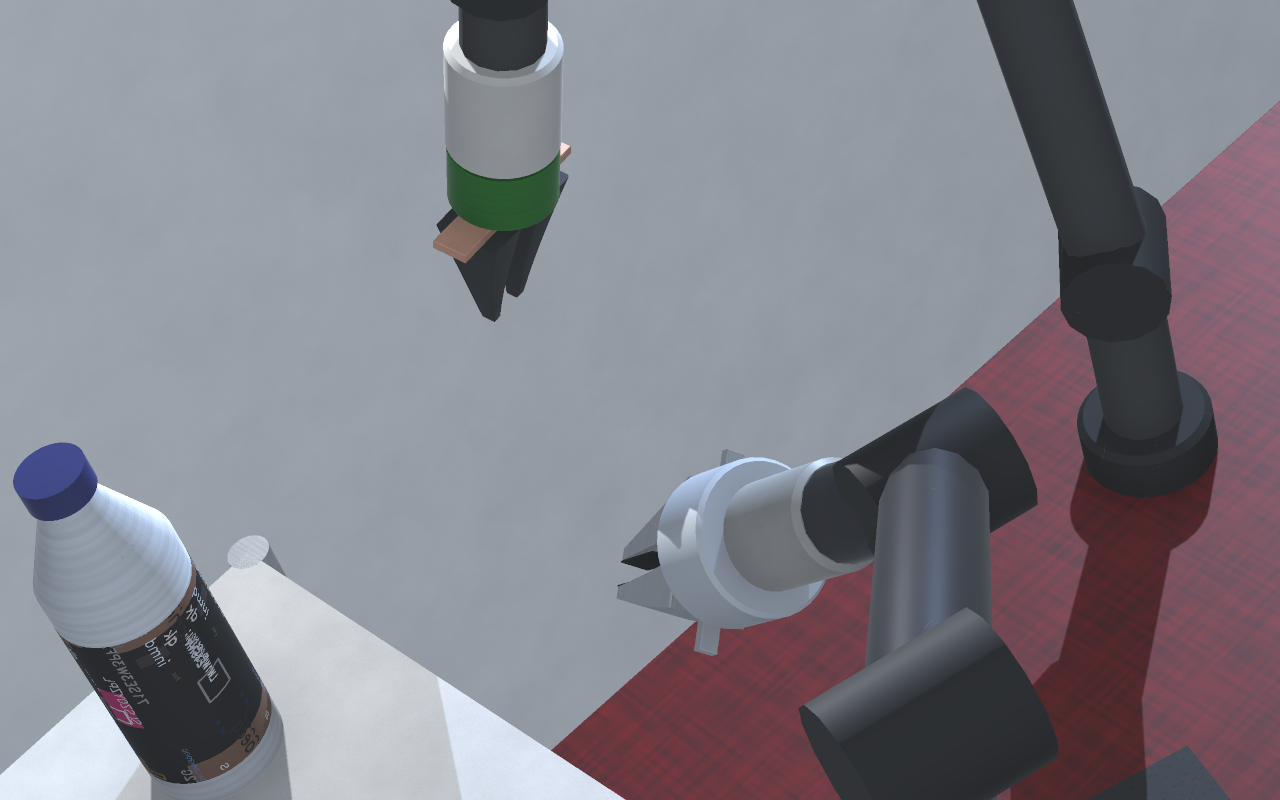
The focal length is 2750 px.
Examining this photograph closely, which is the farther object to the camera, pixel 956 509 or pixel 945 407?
pixel 945 407

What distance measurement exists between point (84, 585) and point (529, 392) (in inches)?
29.49

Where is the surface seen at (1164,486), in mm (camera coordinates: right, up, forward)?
(299, -49, 1569)

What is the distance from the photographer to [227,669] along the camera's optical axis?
1.151 m

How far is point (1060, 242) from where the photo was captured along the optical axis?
59.28 inches

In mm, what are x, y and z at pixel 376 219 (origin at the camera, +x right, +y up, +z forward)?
(-160, 110, 1672)

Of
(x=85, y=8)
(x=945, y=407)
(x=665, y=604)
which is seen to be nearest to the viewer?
(x=945, y=407)

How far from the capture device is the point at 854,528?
48.72 inches

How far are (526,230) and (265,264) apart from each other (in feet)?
0.631

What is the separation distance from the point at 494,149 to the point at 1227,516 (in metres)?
0.469

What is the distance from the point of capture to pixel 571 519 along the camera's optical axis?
190.2cm

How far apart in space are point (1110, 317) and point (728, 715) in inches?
12.15

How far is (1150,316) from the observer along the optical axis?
1.483 meters

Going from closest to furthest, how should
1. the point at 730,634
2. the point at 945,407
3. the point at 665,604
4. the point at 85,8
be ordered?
the point at 945,407 < the point at 665,604 < the point at 85,8 < the point at 730,634

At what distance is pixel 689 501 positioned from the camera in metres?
1.327

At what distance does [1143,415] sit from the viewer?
1.552m

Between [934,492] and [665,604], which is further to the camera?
[665,604]

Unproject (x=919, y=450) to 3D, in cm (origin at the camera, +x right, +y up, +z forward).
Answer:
(12.1, -2.2, 119.5)

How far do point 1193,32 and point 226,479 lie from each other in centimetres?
89.4

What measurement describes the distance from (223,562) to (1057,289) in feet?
2.531

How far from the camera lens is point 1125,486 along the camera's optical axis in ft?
5.169

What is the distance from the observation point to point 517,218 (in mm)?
1470

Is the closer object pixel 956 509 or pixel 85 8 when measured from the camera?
pixel 956 509
